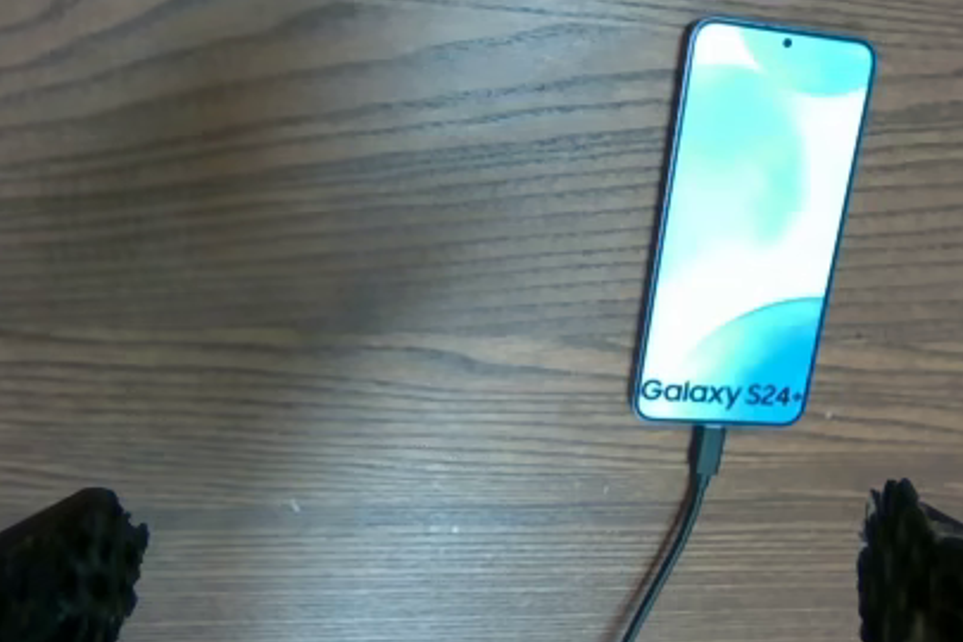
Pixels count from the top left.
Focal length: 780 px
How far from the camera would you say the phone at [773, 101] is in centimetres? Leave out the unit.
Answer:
29.0
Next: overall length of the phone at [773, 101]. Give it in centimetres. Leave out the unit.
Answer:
15.7
